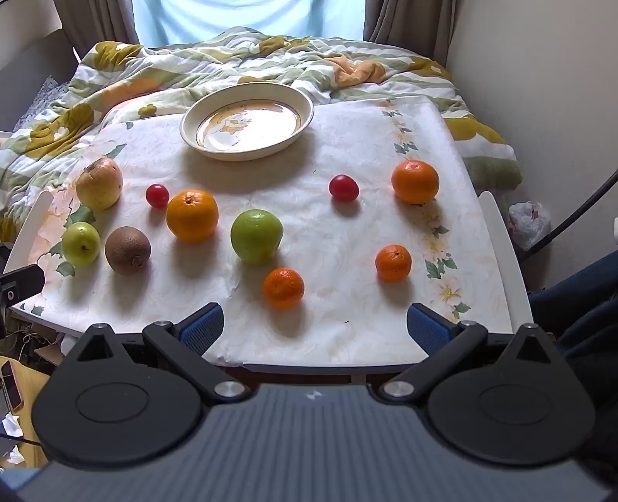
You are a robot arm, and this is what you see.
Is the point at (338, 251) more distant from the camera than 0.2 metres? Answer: Yes
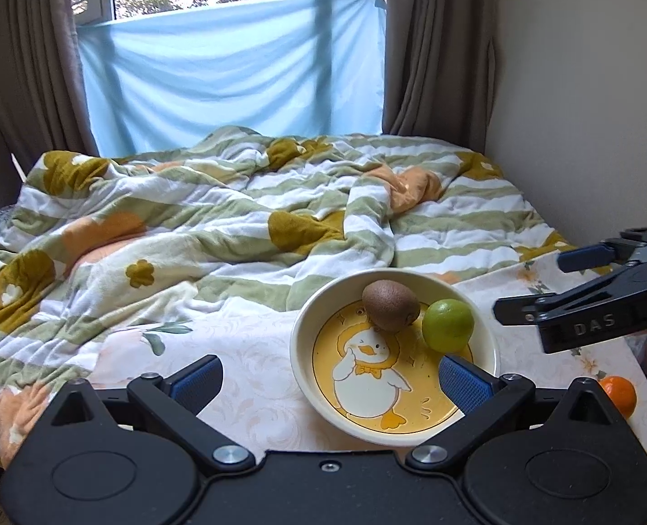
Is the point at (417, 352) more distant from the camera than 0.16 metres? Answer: Yes
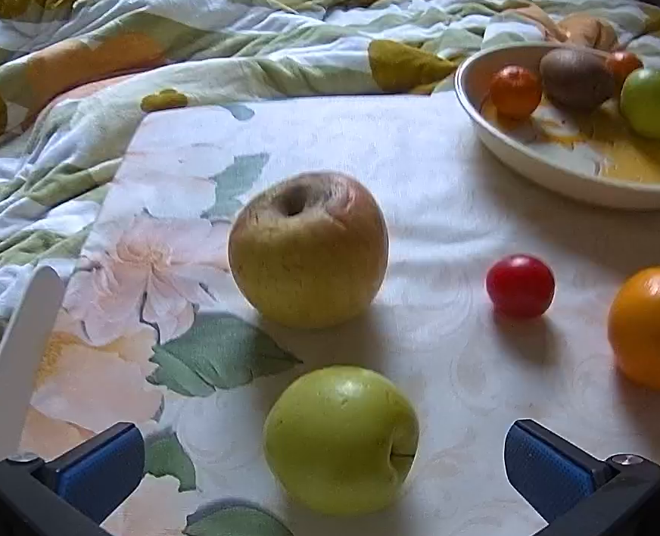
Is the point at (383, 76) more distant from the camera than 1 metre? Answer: No
